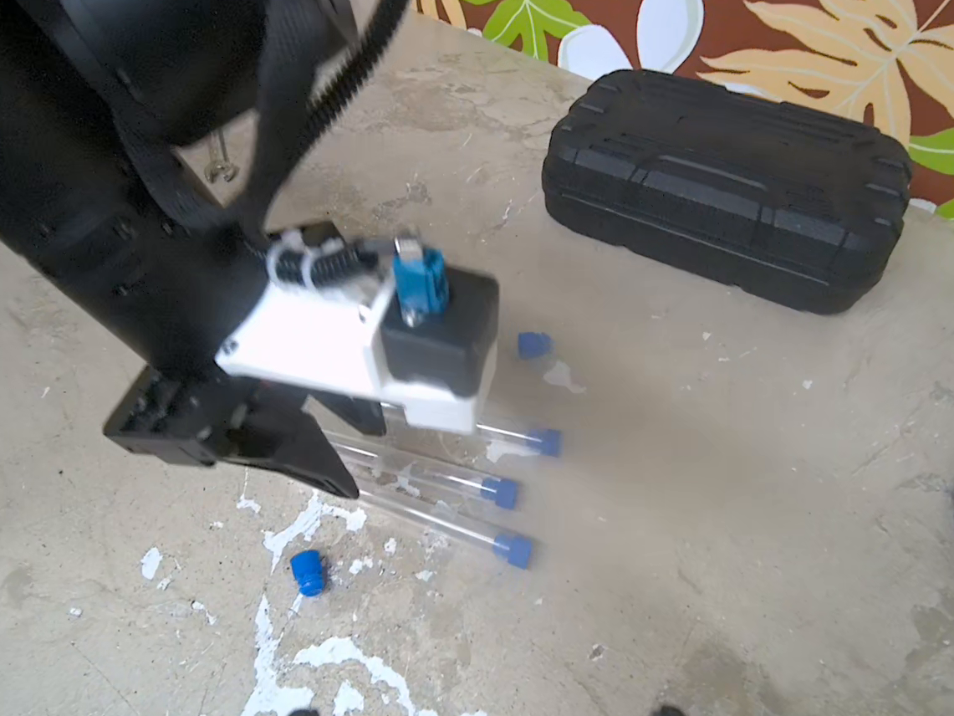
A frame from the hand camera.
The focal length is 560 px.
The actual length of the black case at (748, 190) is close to 24.2 centimetres.
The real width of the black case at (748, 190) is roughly 14.0 centimetres.
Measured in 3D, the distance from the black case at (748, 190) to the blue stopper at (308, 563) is 36.0 centimetres.
